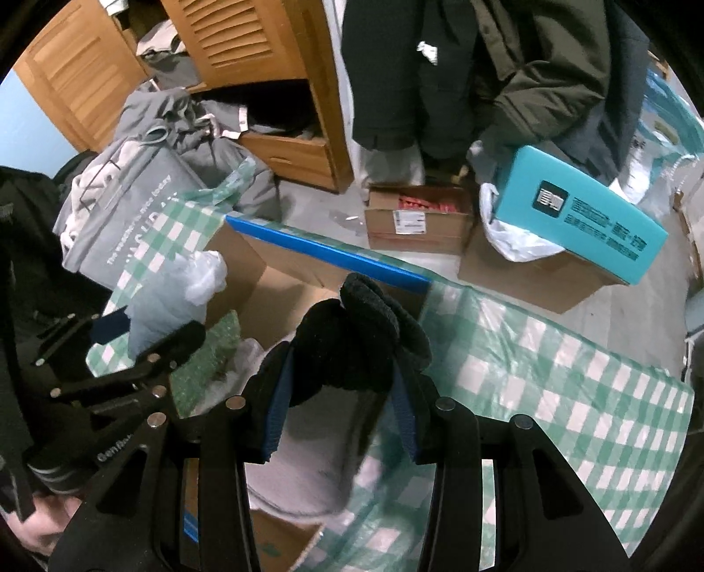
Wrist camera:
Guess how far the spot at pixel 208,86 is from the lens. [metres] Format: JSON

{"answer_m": 0.596}

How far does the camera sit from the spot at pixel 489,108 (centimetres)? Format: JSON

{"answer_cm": 35.5}

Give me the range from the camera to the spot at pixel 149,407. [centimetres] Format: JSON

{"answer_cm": 8.3}

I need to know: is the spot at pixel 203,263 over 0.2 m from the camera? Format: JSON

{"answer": false}

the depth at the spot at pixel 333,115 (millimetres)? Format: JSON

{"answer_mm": 609}

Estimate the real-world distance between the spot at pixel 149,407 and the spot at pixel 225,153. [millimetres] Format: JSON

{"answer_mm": 883}

